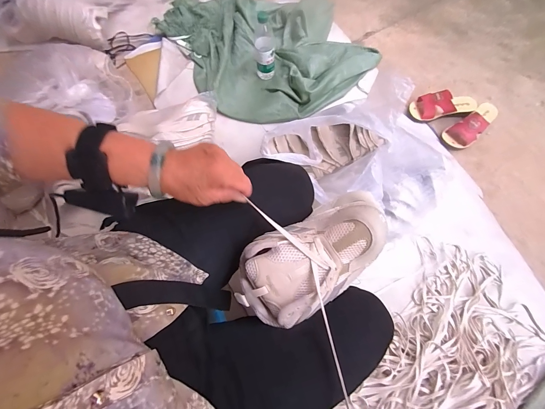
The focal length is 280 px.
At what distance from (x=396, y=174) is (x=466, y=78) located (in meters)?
0.705

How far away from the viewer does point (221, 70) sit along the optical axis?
948 millimetres

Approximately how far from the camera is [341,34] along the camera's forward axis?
1.088 metres

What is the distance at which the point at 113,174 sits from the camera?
0.933 feet

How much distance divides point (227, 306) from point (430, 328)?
0.588m

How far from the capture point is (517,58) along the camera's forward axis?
107.1cm

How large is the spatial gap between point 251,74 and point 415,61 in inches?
24.91

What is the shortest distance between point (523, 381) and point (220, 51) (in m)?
1.312

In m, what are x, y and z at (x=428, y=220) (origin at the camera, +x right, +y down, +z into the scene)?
(0.454, 0.048, 0.805)

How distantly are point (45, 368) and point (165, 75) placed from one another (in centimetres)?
104.6

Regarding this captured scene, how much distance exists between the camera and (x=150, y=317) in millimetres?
278

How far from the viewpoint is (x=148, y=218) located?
386mm

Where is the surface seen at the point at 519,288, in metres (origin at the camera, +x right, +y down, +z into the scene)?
(0.704, 0.239, 0.787)

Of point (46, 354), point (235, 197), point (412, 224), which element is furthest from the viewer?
point (412, 224)

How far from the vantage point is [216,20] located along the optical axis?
102.9 cm

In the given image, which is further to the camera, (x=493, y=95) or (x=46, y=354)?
(x=493, y=95)

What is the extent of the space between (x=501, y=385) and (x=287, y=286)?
722 millimetres

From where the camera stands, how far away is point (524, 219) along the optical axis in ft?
2.816

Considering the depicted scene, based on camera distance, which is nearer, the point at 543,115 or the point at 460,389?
the point at 460,389

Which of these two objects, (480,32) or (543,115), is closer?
(543,115)

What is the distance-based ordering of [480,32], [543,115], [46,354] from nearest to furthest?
1. [46,354]
2. [543,115]
3. [480,32]

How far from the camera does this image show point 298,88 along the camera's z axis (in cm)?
90.1

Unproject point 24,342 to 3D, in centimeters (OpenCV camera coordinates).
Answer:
(-14.0, 7.8, 15.6)
